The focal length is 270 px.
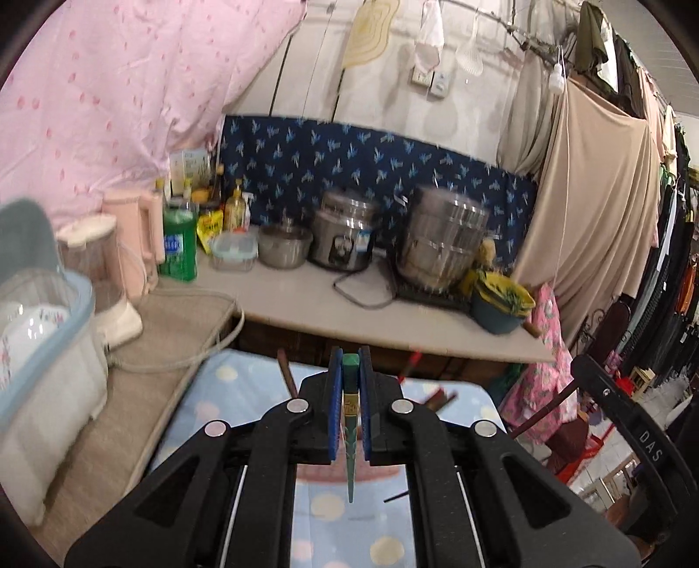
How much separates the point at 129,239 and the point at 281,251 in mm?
479

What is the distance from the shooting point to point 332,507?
0.982 ft

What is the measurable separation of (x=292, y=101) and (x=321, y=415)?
1264 mm

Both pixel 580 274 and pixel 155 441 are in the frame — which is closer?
pixel 155 441

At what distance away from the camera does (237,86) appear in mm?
806

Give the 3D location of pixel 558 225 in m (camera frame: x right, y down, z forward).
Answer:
(0.941, -0.263, 0.928)

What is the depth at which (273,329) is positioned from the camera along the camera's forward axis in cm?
74.1

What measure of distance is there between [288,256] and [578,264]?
1334mm

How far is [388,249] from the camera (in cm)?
121.9

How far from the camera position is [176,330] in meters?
0.464

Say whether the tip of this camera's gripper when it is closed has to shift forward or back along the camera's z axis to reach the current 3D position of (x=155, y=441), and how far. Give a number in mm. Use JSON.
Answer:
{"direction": "forward", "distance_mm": 132}

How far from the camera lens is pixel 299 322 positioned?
0.649m

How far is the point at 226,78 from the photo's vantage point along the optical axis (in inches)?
27.20

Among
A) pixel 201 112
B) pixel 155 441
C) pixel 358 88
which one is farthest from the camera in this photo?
pixel 358 88

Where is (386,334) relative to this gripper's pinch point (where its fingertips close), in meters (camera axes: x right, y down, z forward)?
(0.095, 0.098, 0.563)

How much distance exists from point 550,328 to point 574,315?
0.370 metres

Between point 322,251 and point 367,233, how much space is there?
0.535 feet

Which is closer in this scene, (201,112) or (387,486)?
(387,486)

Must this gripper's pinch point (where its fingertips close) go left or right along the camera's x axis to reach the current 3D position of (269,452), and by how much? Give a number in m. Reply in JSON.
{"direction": "left", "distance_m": 0.019}

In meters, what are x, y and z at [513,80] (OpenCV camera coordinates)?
(0.826, -1.028, 0.870)

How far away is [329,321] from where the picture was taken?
682 millimetres

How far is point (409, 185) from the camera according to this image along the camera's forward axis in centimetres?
104.9

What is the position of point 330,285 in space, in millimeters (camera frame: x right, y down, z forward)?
(-62, 6, 853)

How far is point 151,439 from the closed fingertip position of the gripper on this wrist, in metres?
0.367

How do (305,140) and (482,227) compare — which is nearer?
(482,227)

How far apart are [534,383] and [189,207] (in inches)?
55.75

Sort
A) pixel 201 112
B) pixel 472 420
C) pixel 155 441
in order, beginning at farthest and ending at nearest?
pixel 201 112 → pixel 472 420 → pixel 155 441
